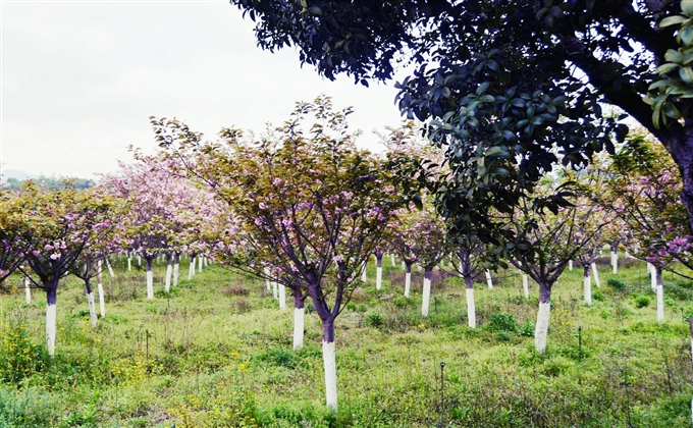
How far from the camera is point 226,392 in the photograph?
26.9 feet

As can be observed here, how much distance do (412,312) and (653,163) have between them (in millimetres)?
11066

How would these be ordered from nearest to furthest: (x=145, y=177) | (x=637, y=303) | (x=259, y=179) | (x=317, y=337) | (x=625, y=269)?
1. (x=259, y=179)
2. (x=317, y=337)
3. (x=637, y=303)
4. (x=145, y=177)
5. (x=625, y=269)

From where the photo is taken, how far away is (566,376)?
903 cm

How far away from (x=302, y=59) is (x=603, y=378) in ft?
30.3

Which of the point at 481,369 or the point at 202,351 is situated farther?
the point at 202,351

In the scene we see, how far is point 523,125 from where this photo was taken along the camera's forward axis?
3629 millimetres

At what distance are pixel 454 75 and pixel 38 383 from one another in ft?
35.9

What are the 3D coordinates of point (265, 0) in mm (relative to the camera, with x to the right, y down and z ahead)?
(-1085, -2860, 5094)

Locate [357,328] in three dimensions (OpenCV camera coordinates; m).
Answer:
(0.40, 4.33, 14.35)

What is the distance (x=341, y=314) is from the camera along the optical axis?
54.4 ft

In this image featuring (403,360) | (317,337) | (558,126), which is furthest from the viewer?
(317,337)

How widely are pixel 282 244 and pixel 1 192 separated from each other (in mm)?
9462

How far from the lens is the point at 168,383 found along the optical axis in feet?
29.9

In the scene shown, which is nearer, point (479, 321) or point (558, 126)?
point (558, 126)

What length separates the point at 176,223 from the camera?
67.1 feet

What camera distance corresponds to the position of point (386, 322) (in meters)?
15.0

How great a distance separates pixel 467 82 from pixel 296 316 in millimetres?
9992

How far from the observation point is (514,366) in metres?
9.84

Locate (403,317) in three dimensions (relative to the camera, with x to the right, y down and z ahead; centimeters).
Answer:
(234, 428, 1573)

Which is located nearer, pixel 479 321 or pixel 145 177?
pixel 479 321

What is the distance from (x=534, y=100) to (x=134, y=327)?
14901 millimetres

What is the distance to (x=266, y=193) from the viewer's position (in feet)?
21.1
